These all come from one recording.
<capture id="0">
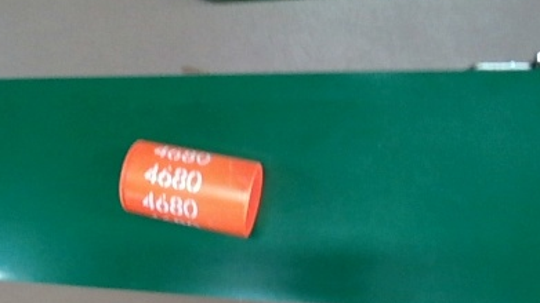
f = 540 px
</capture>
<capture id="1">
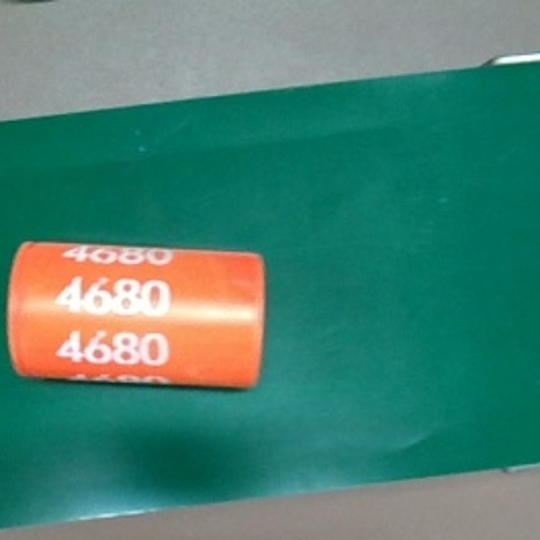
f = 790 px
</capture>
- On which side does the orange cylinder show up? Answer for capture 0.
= left
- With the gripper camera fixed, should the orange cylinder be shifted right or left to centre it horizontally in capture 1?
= right
